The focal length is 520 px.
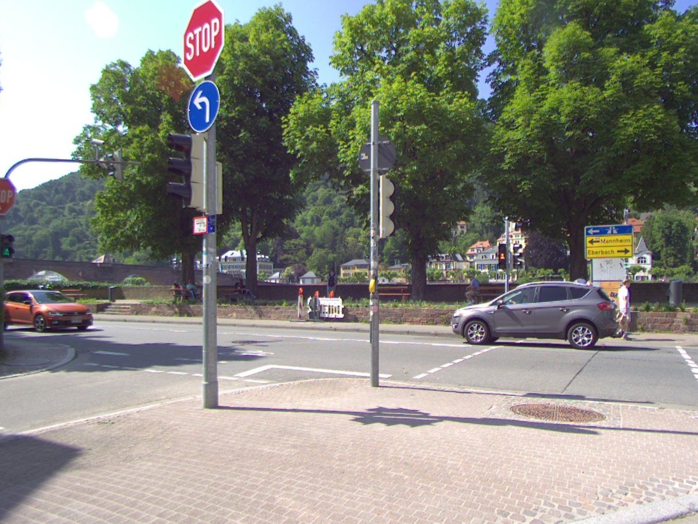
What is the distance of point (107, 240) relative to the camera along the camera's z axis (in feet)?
113

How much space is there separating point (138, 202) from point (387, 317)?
2092 centimetres

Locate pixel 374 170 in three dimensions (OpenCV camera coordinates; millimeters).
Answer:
(378, -1312, 7866)

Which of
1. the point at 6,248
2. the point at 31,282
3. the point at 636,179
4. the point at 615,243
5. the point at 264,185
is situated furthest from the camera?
the point at 31,282

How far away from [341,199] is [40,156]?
1602 cm

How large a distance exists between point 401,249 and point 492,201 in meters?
5.22

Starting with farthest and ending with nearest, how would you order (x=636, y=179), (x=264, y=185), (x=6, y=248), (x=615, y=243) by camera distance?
(x=264, y=185), (x=636, y=179), (x=615, y=243), (x=6, y=248)

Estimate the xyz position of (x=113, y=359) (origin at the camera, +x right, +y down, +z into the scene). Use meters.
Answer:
(-5.04, 2.02, 11.01)

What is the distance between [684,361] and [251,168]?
23.6 metres

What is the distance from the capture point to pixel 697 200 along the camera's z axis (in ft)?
63.5

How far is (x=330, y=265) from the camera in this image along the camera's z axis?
2893 cm

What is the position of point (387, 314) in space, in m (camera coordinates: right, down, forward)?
(1.63, 2.14, 22.04)

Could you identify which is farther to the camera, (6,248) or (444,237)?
(444,237)

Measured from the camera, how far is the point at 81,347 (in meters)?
12.8

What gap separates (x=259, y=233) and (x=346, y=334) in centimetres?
1926

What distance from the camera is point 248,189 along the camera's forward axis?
30911 mm

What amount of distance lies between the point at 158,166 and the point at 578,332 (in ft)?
78.9

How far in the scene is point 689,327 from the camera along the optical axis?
16918mm

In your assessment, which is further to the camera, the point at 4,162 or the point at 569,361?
the point at 4,162

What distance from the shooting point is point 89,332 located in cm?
1636

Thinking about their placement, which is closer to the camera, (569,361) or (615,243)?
(569,361)

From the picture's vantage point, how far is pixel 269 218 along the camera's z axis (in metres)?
33.0

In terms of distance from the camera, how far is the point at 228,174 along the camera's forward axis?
1108 inches
